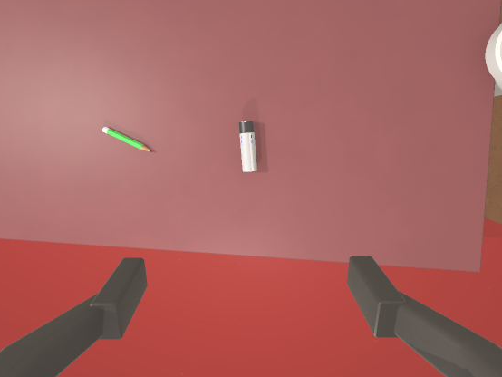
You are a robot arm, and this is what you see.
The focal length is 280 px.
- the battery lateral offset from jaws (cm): right: 0.5
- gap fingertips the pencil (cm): 37.5
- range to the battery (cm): 38.5
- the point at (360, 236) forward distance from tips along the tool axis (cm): 25.1
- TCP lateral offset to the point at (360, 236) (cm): right: 16.3
